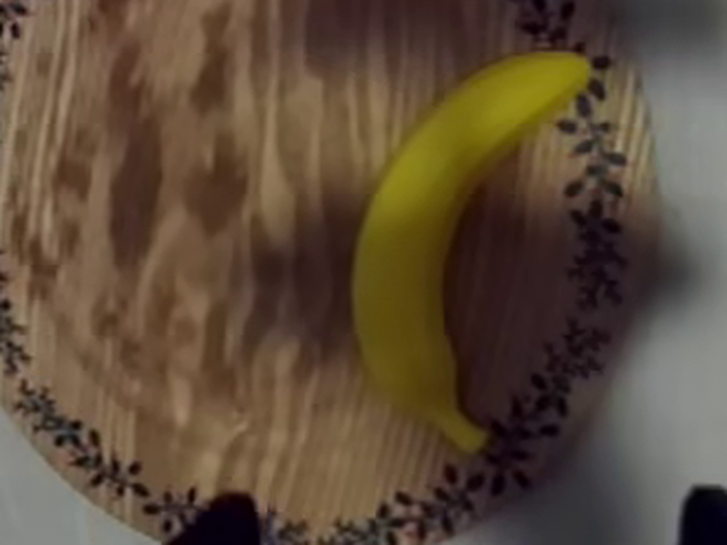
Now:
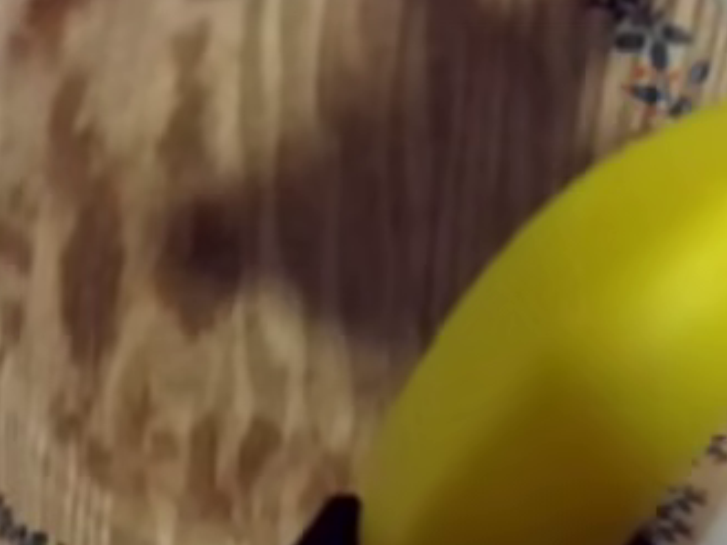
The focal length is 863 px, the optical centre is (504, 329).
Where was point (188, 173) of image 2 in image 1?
[213, 111]
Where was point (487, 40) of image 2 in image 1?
[422, 0]
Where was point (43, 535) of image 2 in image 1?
[78, 422]
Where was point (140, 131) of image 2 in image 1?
[178, 81]
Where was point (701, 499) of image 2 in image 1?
[606, 341]
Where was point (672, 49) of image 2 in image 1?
out of view
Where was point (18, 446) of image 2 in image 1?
[65, 344]
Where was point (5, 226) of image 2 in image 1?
[69, 161]
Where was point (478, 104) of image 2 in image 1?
[418, 46]
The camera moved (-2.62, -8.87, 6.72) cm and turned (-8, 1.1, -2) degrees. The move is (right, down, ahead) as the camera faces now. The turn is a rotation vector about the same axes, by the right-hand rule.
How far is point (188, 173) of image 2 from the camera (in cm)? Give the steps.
Match in image 1: (213, 111)
Lens distortion: too large to triangulate
Depth by eye: about 23.1 cm
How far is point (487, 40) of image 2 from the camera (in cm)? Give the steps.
Match in image 1: (422, 0)
Lens distortion: too large to triangulate
Depth by eye: about 21.0 cm
